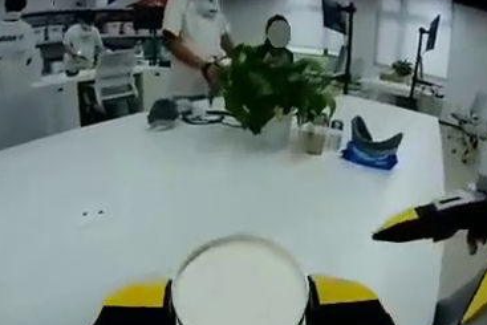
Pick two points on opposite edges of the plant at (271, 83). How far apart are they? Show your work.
Physical size ≈ 31.0 cm
Edge pixels: (224, 95), (322, 72)
Size in the image = sqrt((322 - 224)^2 + (95 - 72)^2) = 101 px
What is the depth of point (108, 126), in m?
1.034
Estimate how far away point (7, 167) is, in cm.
64.1
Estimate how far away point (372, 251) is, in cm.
43.5
